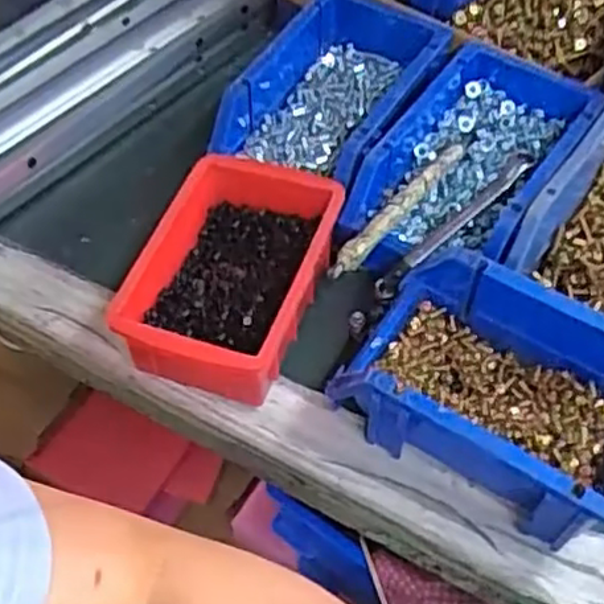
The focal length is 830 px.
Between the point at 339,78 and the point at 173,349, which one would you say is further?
the point at 339,78

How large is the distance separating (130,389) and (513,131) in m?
0.304

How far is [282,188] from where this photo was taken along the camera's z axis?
52.6cm

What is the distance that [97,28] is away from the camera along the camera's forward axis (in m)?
0.640

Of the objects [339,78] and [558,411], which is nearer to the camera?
[558,411]

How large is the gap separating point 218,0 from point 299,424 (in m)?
0.365

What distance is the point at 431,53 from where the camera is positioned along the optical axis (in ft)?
1.867

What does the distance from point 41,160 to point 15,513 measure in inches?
14.35

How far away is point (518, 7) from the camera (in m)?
0.637

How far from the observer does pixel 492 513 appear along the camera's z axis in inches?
17.71

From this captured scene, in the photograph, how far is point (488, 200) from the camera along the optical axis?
1.737 ft

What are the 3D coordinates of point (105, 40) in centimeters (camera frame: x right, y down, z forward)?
(-15.0, -19.8, 63.9)

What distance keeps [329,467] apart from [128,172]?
0.267m

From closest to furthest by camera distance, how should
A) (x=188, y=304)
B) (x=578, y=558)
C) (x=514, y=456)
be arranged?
(x=514, y=456) < (x=578, y=558) < (x=188, y=304)

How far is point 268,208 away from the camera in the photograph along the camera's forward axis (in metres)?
0.539

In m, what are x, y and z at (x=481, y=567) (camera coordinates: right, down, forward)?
(0.095, 0.142, 0.435)

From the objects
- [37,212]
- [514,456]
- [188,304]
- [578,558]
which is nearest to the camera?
[514,456]

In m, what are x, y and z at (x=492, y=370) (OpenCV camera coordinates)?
(0.109, 0.040, 0.480)

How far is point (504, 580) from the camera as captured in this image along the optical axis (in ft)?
1.407

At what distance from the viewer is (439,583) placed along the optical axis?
0.562m

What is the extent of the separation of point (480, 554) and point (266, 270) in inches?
8.51

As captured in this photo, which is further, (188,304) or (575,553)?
(188,304)

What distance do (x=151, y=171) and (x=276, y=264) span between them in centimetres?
13.3
